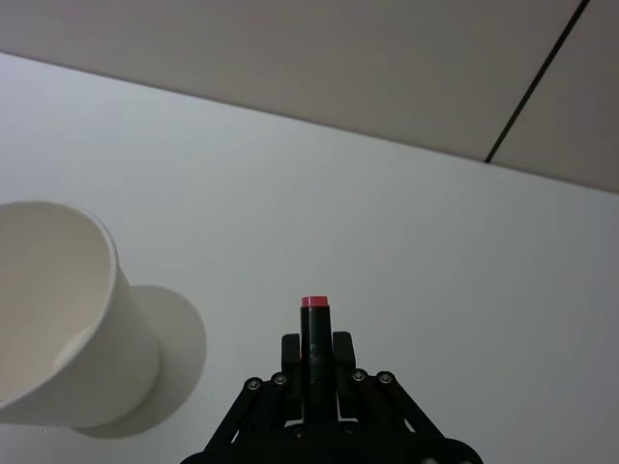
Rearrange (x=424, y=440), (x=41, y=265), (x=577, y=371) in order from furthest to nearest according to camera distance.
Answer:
(x=577, y=371) → (x=41, y=265) → (x=424, y=440)

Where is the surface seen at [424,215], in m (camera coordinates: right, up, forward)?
(0.098, 0.015, 0.319)

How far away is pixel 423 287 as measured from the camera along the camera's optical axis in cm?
28.6

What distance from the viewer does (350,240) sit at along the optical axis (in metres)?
0.304

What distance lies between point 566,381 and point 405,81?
250mm

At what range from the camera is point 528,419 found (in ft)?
0.799

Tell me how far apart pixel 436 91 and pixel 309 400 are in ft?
0.874

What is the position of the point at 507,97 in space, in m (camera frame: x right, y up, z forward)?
(0.157, 0.107, 0.297)

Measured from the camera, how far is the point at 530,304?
284mm

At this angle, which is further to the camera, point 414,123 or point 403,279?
point 414,123

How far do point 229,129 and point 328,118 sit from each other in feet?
0.308

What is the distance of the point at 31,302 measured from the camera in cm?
19.9

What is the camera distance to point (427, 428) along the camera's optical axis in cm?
12.4

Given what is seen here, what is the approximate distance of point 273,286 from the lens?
0.279 m

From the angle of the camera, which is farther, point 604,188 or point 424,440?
point 604,188

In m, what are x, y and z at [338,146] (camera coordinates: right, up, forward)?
(0.029, 0.080, 0.354)

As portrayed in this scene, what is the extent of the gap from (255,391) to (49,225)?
4.89 inches

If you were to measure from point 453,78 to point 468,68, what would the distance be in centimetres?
1.4

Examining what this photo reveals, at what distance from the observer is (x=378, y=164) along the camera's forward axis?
13.58 inches

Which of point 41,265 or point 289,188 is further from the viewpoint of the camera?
point 289,188

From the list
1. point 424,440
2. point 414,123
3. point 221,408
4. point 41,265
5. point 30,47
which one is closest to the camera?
point 424,440

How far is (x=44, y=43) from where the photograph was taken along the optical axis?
37.4cm

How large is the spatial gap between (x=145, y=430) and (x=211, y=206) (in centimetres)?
16.7
